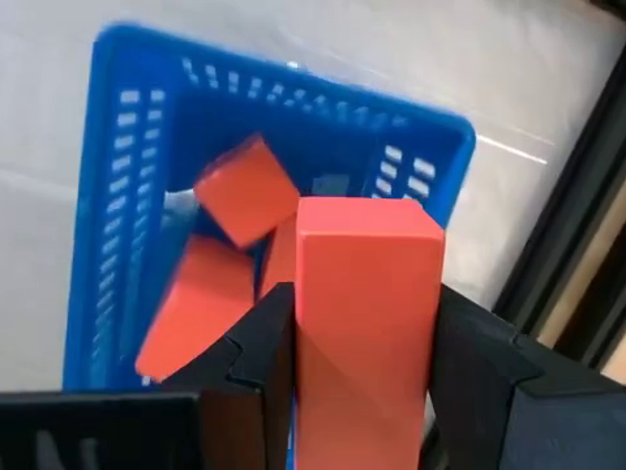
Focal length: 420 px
<question>So how far away from us is the surface at x=59, y=186 in this picture?</question>
<answer>17.6 cm</answer>
<question>Depth to the surface at x=12, y=221, please.</question>
<answer>17.8 cm</answer>
<question>How far apart are the surface at x=487, y=29 and the surface at x=536, y=298 in real space, point to point?</question>
<answer>14.0 cm</answer>
<question>What's the depth of the surface at x=288, y=133 in this frame?</question>
<answer>18.4 cm</answer>
